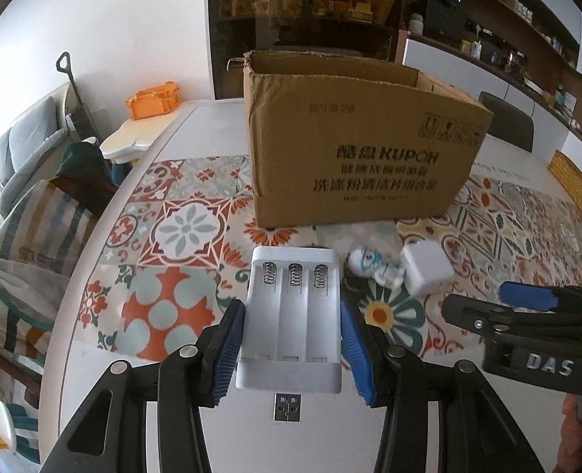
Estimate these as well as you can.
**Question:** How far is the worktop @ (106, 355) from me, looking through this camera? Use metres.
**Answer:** Looks like 0.151 m.

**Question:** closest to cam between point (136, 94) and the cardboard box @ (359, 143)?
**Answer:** The cardboard box @ (359, 143) is closer.

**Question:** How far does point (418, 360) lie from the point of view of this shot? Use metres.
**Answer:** Close to 0.066 m.

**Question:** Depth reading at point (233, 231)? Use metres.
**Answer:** Estimated at 0.248 m.

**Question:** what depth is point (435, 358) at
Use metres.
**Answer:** I'd estimate 0.162 m.

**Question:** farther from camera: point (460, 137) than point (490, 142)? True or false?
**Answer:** false

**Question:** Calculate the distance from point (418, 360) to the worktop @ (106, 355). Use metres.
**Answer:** I'd say 0.228 m.

